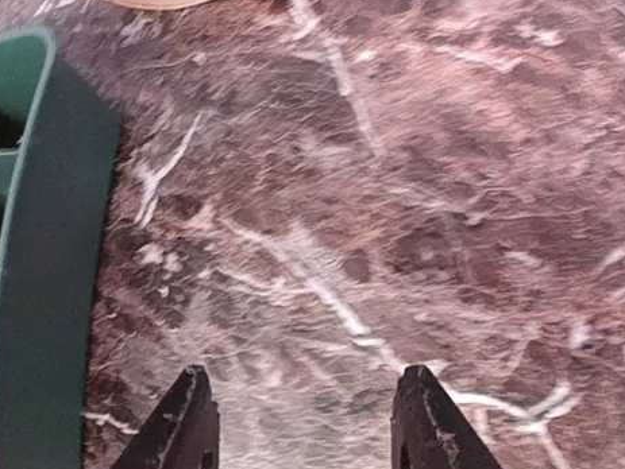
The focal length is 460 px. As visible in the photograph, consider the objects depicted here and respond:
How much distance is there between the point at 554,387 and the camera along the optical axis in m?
0.191

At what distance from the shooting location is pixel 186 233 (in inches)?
9.41

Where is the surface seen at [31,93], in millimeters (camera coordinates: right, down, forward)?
(-173, -87, 241)

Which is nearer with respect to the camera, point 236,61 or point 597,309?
point 597,309

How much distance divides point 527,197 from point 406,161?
64 mm

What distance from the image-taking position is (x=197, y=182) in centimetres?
24.4

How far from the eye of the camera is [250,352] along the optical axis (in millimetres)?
220

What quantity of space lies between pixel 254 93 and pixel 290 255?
3.73 inches

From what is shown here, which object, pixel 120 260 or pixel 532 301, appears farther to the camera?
pixel 120 260

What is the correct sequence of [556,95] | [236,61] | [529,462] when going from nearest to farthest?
[529,462], [556,95], [236,61]

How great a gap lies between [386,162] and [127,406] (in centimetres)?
18.8

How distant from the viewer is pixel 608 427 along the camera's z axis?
18.2 cm

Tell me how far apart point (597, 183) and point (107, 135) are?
0.873 feet

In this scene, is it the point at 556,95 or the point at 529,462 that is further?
the point at 556,95

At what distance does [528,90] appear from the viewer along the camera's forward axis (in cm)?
22.4

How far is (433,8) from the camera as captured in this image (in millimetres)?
243

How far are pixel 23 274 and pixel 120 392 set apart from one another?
0.089 meters

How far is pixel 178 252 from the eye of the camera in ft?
0.780

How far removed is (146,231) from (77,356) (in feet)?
0.260

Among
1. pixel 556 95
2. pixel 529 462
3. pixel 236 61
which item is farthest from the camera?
pixel 236 61

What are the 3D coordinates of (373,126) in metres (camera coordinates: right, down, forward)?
(0.032, -0.056, 0.234)

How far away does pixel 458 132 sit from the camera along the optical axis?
226 millimetres

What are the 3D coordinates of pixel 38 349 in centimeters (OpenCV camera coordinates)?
(-12.8, 5.4, 18.6)
